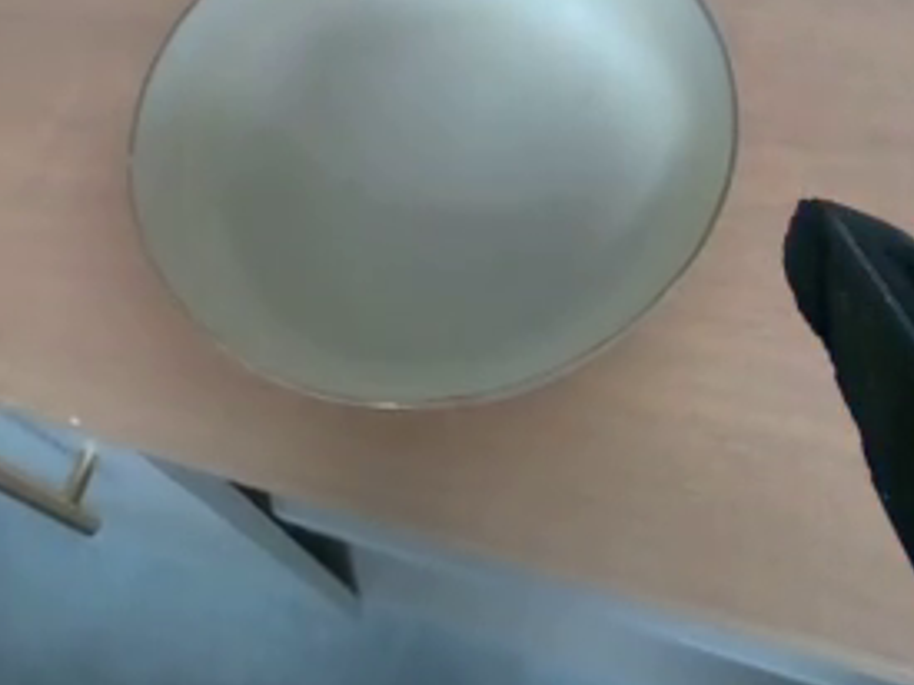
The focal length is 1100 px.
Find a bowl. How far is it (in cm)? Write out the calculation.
Pixel: (433, 141)
Edges: (134, 146), (732, 146)
Apparent span = 732 - 134 = 598 px
Actual span ≈ 14.2 cm
Distance = focal length · actual span / apparent span = 1100 · 14.2 / 598 = 26.1 cm
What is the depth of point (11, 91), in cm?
29.8
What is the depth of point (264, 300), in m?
0.253
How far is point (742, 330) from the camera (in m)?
0.232
